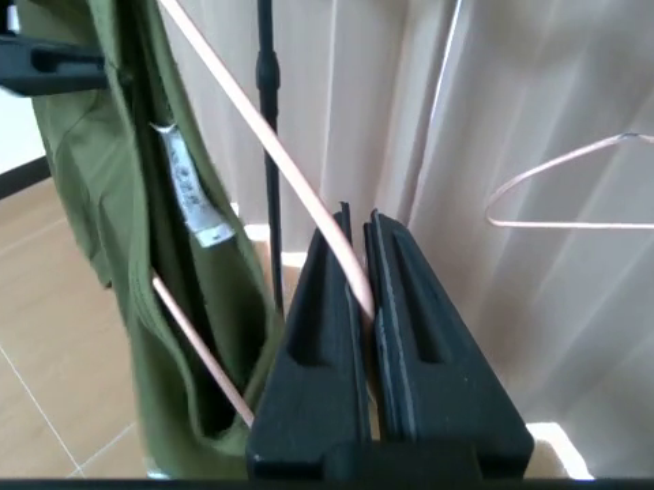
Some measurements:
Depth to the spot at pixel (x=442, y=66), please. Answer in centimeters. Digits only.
65.1
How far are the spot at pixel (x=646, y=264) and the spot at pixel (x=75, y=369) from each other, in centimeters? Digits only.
127.8
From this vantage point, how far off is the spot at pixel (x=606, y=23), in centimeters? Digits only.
49.7
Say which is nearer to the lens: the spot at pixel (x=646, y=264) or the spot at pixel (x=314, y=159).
spot at pixel (x=646, y=264)
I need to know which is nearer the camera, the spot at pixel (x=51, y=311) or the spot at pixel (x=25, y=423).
spot at pixel (x=25, y=423)
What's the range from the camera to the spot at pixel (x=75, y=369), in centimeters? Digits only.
115.4
